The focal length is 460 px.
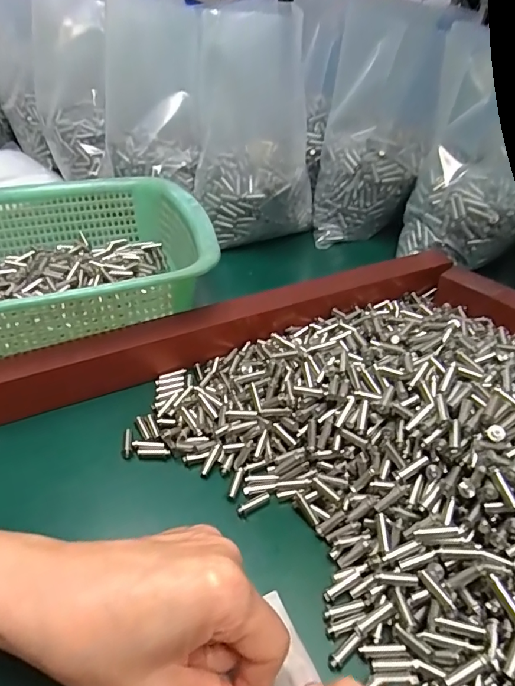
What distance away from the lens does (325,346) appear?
1.071ft

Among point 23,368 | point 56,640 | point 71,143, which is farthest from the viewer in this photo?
point 71,143

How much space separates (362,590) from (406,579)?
24 millimetres

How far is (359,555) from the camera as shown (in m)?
0.244

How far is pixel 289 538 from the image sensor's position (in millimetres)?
266

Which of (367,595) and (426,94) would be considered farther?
(426,94)

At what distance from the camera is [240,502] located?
27.4cm

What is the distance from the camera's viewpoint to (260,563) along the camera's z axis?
254 mm

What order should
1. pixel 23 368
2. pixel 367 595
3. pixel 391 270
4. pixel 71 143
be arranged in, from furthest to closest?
pixel 71 143 → pixel 391 270 → pixel 23 368 → pixel 367 595

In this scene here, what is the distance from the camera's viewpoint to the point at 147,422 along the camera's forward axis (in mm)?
316

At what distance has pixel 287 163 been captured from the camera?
1.574 ft

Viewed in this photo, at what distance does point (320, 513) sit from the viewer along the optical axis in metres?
0.267

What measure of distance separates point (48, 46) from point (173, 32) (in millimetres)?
236

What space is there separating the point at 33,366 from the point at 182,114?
0.354 m

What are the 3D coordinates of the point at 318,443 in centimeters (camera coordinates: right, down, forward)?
(3.8, 6.3, 28.6)

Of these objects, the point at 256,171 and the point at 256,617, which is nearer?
the point at 256,617

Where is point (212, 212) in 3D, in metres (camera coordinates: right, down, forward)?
(-0.048, -0.139, 0.487)

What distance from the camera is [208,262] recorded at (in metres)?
0.334

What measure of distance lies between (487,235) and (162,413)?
333 millimetres

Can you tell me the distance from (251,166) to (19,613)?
1.389 feet

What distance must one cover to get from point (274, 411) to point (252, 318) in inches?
3.69

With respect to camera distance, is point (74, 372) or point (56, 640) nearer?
point (56, 640)

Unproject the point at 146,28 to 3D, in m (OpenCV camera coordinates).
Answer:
(-0.117, -0.331, 0.481)
